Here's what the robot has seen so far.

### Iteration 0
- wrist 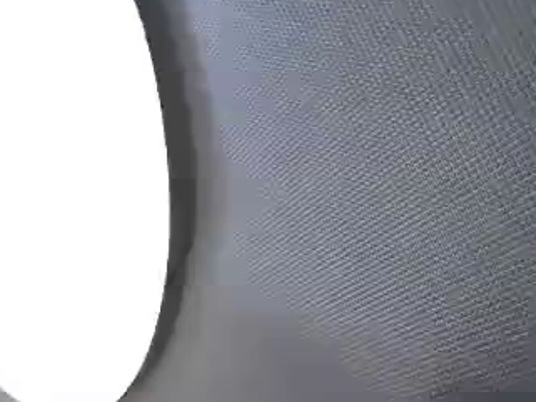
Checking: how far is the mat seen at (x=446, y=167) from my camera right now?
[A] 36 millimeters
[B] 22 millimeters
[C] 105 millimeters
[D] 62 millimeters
C
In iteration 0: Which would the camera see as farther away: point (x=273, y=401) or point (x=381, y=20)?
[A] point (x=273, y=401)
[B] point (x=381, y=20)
A

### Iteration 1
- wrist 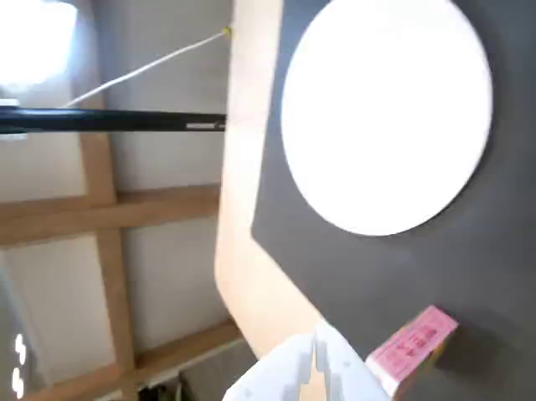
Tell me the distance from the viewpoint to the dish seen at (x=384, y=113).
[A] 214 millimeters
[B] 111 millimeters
A
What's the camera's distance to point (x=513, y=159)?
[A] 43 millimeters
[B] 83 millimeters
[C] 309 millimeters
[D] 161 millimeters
D

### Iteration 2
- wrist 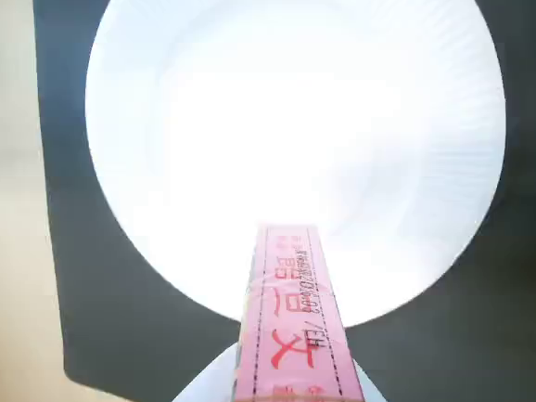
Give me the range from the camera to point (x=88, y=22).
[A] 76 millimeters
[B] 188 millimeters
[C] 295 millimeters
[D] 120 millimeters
B
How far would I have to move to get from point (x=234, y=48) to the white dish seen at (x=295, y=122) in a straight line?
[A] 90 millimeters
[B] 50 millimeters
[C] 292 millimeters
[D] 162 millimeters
B
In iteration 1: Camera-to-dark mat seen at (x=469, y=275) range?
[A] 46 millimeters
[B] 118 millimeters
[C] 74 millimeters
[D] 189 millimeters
D
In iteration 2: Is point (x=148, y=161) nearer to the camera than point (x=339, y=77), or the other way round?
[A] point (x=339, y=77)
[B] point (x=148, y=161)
A
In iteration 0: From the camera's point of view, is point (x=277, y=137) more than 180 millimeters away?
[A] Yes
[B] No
B
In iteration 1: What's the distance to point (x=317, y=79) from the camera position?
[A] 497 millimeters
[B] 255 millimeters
B
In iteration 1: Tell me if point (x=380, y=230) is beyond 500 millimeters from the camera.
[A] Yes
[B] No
B
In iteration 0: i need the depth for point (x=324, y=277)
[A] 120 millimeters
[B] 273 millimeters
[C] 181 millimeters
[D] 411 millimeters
A
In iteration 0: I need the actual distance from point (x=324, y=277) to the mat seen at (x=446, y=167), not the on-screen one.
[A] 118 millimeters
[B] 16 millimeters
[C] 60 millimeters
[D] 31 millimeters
D
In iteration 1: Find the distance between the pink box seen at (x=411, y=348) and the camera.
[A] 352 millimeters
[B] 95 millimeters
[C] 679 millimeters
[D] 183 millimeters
D
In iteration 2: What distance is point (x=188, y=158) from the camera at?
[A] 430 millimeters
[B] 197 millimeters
B
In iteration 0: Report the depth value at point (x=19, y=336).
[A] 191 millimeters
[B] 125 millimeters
A
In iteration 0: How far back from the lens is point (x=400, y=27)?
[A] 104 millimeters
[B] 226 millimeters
A
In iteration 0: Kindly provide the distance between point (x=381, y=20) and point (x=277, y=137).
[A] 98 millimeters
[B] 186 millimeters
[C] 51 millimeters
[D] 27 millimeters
D
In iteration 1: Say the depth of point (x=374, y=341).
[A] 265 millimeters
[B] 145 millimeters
A
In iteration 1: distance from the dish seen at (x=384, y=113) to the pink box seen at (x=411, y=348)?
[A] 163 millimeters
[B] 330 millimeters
A
